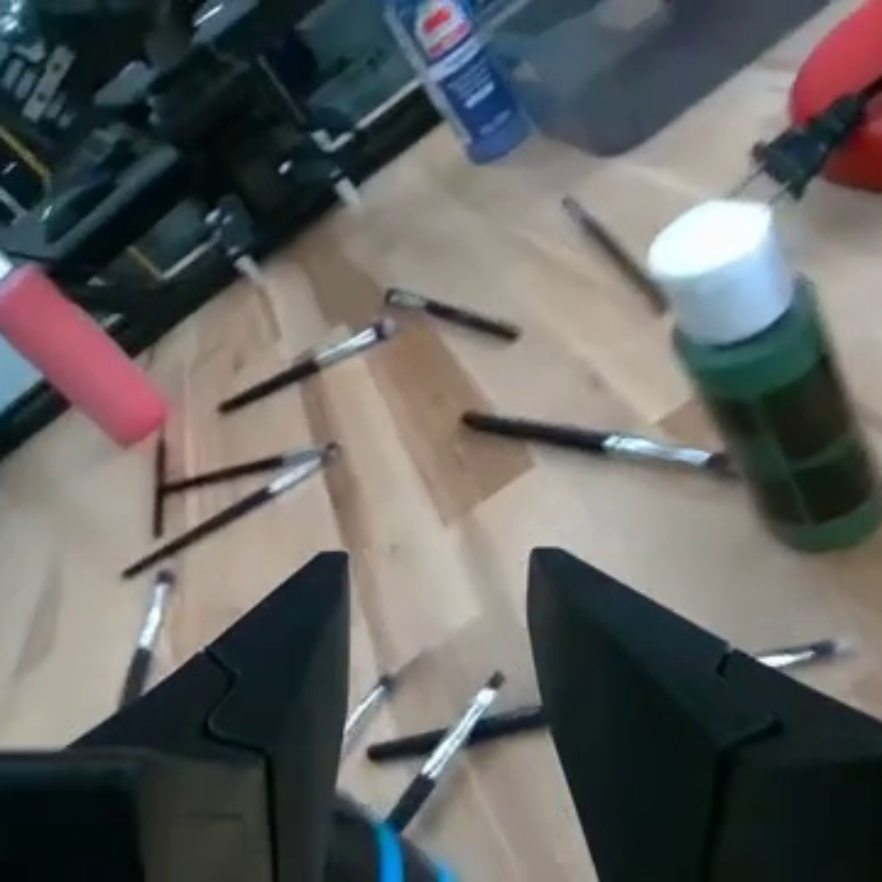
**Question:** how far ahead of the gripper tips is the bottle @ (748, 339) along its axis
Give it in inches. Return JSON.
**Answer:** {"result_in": 3.3}

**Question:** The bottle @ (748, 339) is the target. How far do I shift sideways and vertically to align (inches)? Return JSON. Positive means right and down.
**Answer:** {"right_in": 3.0, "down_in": -0.5}

